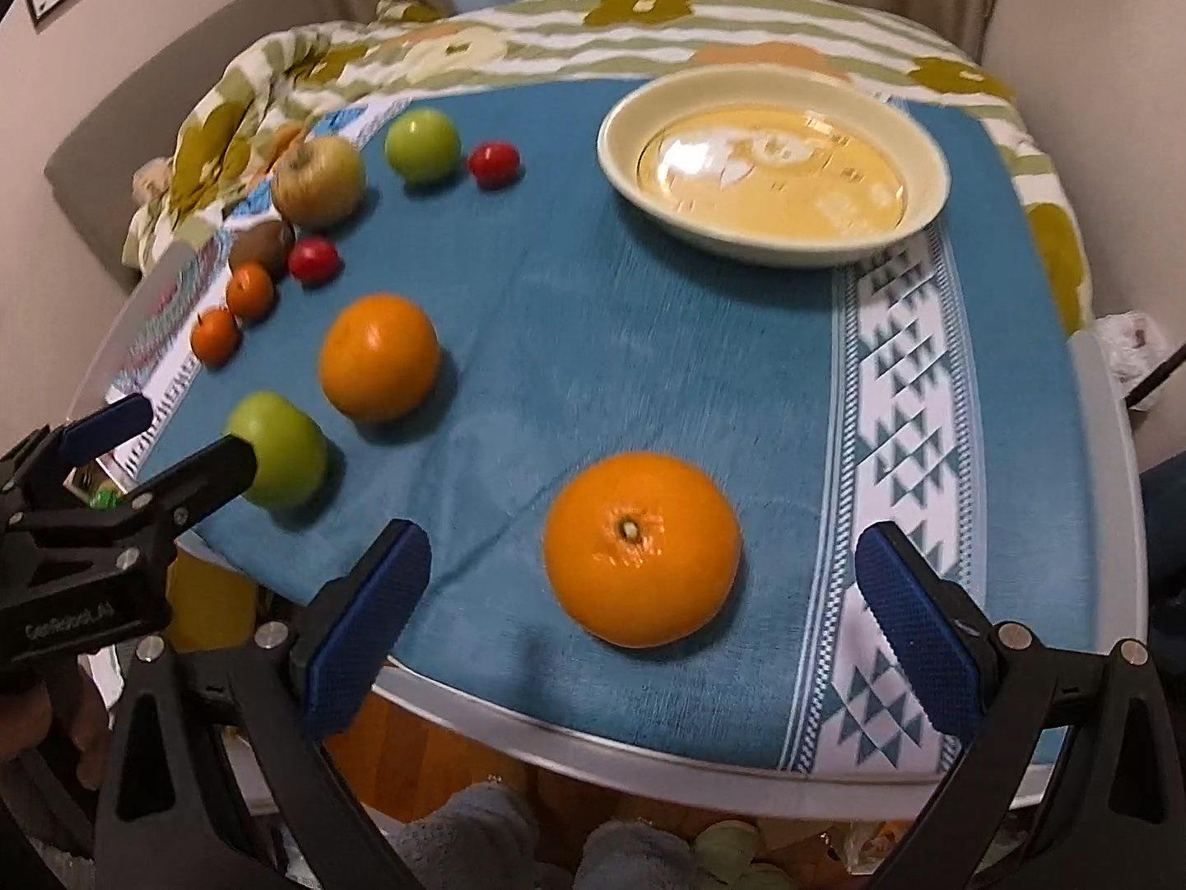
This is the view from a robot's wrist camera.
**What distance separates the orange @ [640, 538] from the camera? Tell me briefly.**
Along the camera's viewing axis, the orange @ [640, 538] is 13.4 cm out.

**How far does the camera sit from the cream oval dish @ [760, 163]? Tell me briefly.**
In this image, the depth of the cream oval dish @ [760, 163] is roughly 27.8 cm.

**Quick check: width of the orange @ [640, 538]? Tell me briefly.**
The breadth of the orange @ [640, 538] is about 5.8 cm.

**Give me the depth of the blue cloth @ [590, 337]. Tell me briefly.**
From where the picture was taken, the blue cloth @ [590, 337] is about 22.7 cm away.

